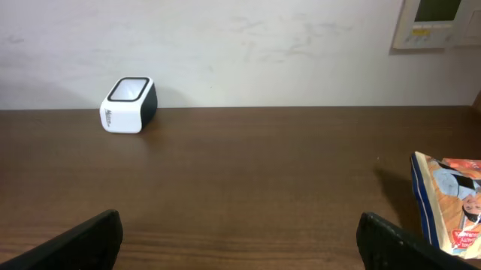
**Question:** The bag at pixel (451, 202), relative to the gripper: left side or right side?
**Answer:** Right!

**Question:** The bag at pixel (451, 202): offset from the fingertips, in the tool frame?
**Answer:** Right by 23.0cm, then down by 10.6cm, then forward by 13.7cm

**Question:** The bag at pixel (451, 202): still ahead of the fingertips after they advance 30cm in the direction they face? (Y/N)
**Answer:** N

